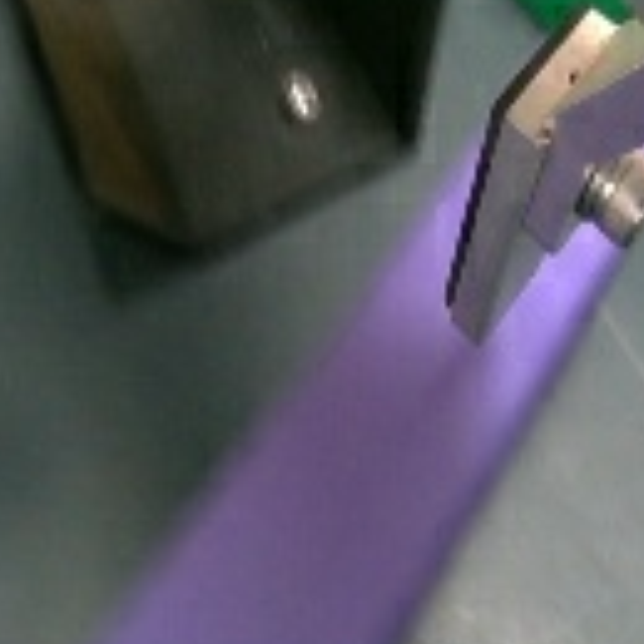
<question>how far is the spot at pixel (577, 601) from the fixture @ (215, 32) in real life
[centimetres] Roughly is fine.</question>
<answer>Estimated: 17 centimetres.</answer>
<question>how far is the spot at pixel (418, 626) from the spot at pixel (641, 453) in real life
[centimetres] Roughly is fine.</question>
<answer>Estimated: 7 centimetres.</answer>
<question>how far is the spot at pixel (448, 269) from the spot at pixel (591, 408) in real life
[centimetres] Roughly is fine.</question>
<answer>Estimated: 8 centimetres.</answer>
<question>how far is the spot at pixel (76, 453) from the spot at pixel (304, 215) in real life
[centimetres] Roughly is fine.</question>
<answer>Estimated: 9 centimetres.</answer>
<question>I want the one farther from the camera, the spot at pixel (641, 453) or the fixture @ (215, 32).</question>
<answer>I'd go with the fixture @ (215, 32).</answer>
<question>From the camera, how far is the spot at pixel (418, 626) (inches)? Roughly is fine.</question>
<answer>Its depth is about 7 inches.</answer>
